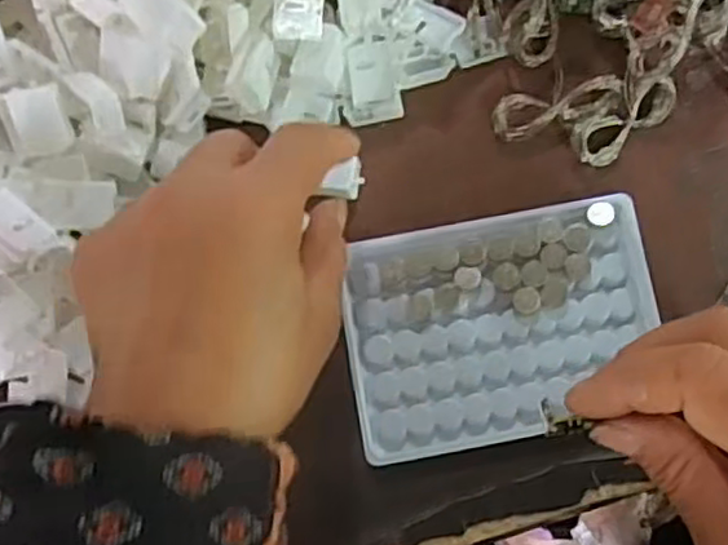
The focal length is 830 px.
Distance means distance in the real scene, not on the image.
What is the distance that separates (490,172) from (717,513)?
0.621 feet

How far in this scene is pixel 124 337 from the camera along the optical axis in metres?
0.261

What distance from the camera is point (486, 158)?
1.214 ft

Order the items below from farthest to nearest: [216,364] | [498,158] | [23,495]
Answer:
[498,158], [216,364], [23,495]

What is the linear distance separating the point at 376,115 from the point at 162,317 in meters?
0.161

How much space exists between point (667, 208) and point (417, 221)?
0.111 m

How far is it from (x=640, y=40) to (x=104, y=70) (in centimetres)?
21.9

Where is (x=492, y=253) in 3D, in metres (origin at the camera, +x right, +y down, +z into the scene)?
(0.055, -0.008, 0.348)

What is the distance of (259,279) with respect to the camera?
25.1 cm

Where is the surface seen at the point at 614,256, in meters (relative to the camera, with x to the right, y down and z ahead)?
(0.108, -0.007, 0.346)

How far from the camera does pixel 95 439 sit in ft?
0.736

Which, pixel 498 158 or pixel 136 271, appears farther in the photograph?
pixel 498 158

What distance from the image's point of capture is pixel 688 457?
230mm

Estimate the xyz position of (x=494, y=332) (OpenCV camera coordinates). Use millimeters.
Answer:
(56, 26, 345)

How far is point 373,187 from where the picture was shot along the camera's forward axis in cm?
37.5

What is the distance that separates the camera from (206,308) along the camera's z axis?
0.815ft

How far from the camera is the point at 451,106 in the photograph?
0.378m

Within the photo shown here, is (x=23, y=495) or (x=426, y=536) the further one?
(x=426, y=536)

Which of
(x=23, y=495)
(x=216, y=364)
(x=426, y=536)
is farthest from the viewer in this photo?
(x=426, y=536)

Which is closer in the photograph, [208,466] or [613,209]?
[208,466]

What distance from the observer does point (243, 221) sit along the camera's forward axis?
0.254m

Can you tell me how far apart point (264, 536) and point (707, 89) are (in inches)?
10.60
